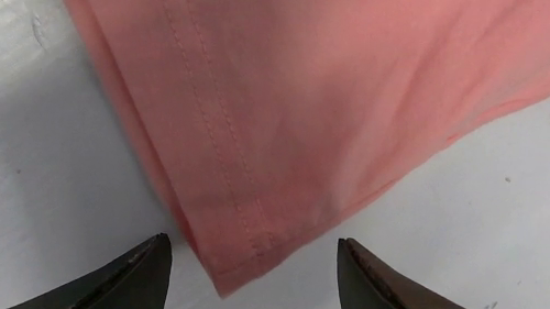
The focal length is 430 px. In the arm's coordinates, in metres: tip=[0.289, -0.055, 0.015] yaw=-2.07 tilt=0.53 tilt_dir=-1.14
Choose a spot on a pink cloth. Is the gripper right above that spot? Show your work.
Pink cloth: pixel (286, 67)
Where the gripper would land: (243, 229)
Error right in the image ≈ 0.015 m
Error up in the image ≈ 0.057 m
Image right, in the arm's axes = (cos(yaw), sin(yaw)) = (cos(-2.07), sin(-2.07)) = (-0.479, -0.878)
Image up, in the arm's axes = (-sin(yaw), cos(yaw)) = (0.878, -0.479)
Move = error right · image right + error up · image up = 0.015 · (-0.479, -0.878) + 0.057 · (0.878, -0.479) = (0.043, -0.040) m
New position = tip + move = (0.289, -0.055) + (0.043, -0.040) = (0.332, -0.095) m
Length of the move = √(0.043² + (-0.040)²) = 0.059 m
Lined up (within 0.02 m)? 0.059 ≥ 0.02, so no
